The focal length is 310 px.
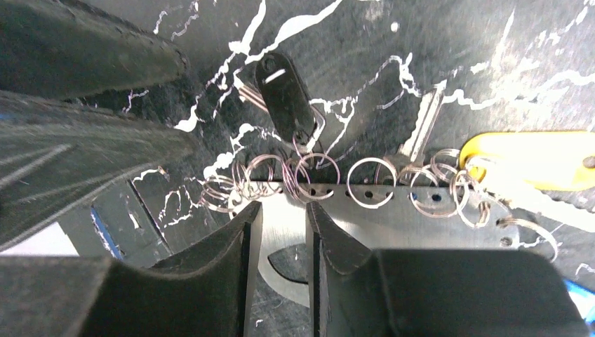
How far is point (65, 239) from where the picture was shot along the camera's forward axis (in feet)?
0.98

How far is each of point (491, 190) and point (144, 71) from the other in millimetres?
151

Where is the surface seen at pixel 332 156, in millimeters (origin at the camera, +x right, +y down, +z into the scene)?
(18, -8, 155)

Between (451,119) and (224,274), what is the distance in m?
0.11

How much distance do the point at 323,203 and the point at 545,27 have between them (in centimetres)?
11.5

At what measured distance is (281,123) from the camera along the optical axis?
162 mm

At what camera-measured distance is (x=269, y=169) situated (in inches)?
6.85

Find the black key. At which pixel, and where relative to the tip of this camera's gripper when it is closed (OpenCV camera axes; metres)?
[284, 97], offset (0.001, -0.056, 0.008)

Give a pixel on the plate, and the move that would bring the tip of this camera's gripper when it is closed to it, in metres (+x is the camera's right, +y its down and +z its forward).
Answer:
[393,211], offset (0.054, 0.002, -0.003)

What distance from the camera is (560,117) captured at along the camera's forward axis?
0.11 m

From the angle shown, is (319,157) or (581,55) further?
(319,157)

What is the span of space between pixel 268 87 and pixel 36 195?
0.11m

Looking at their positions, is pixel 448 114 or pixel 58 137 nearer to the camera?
pixel 58 137

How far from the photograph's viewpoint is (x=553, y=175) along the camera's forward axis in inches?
4.58

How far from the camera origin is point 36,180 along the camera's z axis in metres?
0.10

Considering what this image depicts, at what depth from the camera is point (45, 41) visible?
0.10 m

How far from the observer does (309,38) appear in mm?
145

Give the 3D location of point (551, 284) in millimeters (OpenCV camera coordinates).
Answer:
(27, 12, 32)

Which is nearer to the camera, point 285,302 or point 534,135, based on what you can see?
point 534,135
